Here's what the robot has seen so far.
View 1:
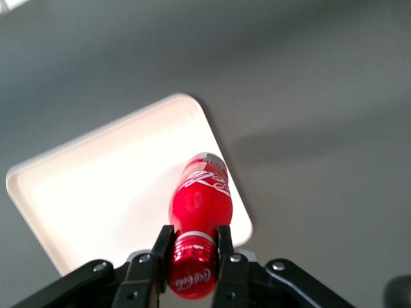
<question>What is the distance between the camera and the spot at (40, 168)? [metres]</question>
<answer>0.426 metres</answer>
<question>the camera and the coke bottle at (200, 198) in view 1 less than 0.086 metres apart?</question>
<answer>No</answer>
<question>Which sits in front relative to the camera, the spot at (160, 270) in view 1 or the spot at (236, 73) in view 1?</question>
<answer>The spot at (160, 270) in view 1</answer>
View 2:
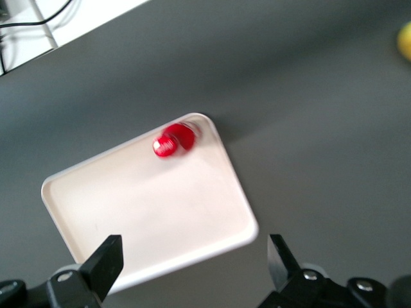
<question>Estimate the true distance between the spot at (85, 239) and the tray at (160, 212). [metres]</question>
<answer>0.175 metres</answer>
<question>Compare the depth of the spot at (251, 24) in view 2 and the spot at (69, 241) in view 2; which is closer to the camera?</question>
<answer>The spot at (251, 24) in view 2</answer>
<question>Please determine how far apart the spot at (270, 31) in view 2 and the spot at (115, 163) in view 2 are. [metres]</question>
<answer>0.383 metres</answer>
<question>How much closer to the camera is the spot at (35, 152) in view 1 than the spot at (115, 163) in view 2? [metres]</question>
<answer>0.068 metres</answer>
